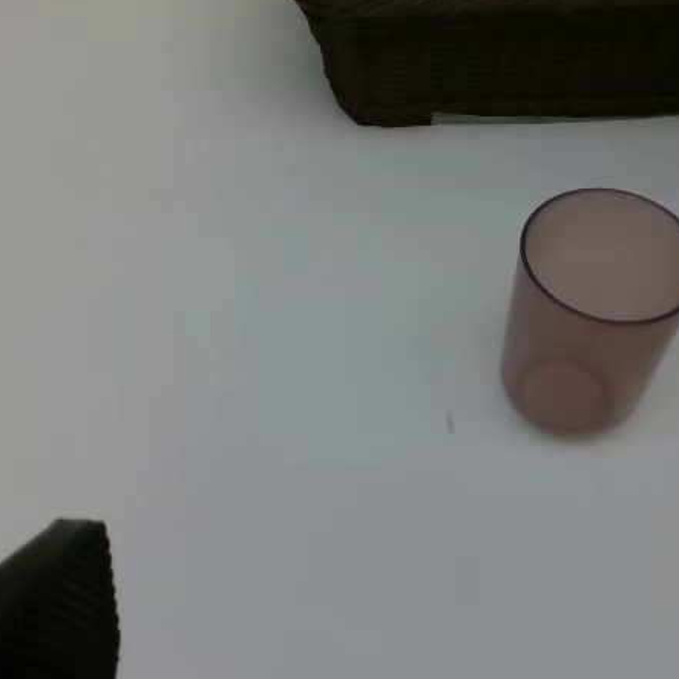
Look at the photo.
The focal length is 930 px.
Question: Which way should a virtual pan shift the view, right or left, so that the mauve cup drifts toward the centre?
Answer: right

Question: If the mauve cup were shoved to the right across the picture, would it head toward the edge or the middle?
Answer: the edge

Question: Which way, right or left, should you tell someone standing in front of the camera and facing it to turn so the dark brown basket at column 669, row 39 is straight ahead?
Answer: left

